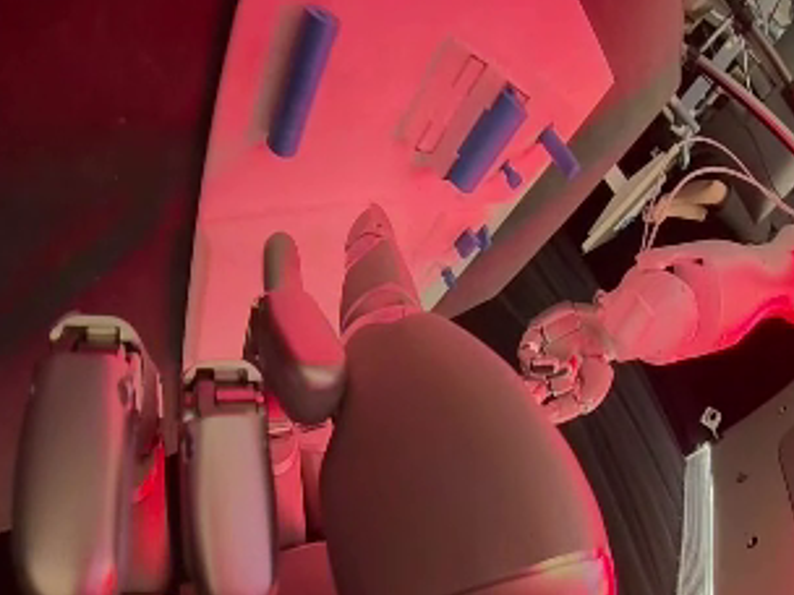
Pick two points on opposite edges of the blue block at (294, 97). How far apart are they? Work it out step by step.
Real span ≈ 4.9 cm
Edge pixels: (276, 152), (323, 11)
Span in the image = √((323 − 276)² + (152 − 11)²) = 149 px
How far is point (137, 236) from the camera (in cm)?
14.4
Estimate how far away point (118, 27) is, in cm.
8.0
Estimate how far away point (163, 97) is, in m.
0.107
